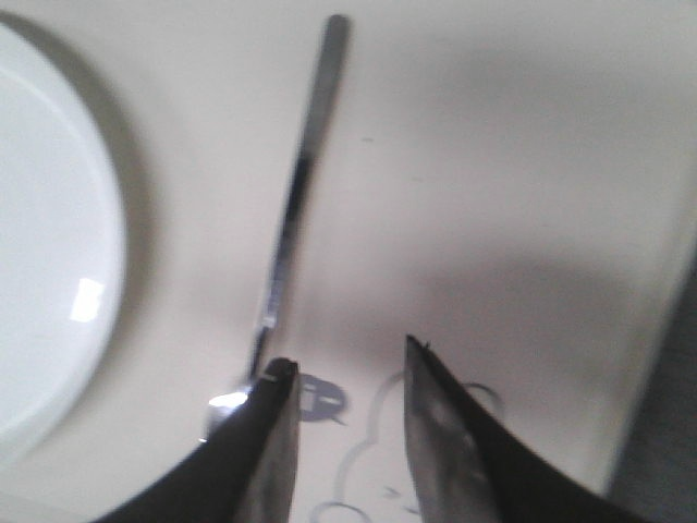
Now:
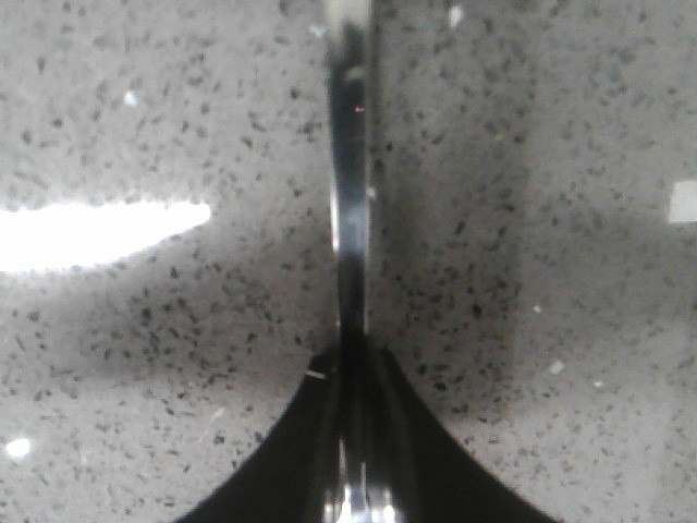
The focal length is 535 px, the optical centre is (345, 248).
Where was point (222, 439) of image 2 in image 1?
out of view
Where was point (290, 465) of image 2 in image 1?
on the gripper
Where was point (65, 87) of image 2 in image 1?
out of view
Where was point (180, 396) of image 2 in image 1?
out of view
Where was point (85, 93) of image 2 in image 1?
out of view
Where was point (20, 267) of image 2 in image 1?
out of view
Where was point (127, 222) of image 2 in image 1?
out of view
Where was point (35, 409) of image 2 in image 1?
out of view
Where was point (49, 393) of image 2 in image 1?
out of view
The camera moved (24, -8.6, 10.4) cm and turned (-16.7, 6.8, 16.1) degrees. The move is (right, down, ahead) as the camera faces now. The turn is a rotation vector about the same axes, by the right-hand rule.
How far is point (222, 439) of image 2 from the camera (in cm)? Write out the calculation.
Match in image 1: out of view, so can't triangulate
Estimated depth ≈ 12.4 cm
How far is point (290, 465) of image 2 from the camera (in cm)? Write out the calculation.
Match in image 1: it moves with the camera, so can't triangulate
Estimated depth ≈ 7.3 cm
